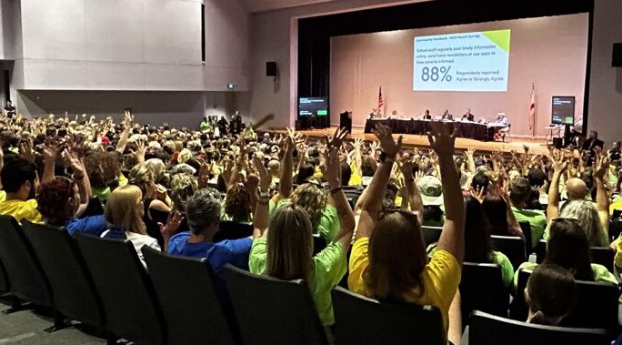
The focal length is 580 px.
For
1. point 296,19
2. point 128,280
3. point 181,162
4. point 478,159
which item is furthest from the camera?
point 296,19

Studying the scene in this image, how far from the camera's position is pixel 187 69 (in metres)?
19.6

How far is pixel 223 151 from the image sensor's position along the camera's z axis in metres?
8.75

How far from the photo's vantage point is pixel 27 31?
54.3 ft

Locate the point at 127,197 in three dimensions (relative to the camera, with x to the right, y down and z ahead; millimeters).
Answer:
(-1017, 141, 3249)

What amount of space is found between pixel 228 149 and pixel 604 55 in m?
8.73

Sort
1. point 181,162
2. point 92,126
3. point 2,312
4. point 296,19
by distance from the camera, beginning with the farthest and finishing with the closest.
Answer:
point 296,19, point 92,126, point 181,162, point 2,312

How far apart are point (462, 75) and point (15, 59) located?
1333 cm

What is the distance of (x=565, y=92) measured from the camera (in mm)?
16864

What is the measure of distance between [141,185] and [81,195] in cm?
43

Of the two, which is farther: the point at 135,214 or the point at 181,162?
the point at 181,162

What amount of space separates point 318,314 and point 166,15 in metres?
18.1

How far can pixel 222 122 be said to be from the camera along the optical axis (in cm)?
1956

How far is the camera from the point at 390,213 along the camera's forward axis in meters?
2.07

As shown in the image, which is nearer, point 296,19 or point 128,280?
point 128,280

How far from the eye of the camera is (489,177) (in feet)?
16.5

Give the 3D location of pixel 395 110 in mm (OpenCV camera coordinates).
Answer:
(3010, -2211, 20735)

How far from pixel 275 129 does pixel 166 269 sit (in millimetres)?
17549

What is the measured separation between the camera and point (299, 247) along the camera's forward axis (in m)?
2.33

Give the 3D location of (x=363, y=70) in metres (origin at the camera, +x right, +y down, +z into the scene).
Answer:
(1.97, -3.84, 21.88)

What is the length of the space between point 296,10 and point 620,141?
36.5 ft

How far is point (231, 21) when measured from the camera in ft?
67.3

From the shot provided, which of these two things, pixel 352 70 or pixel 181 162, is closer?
pixel 181 162
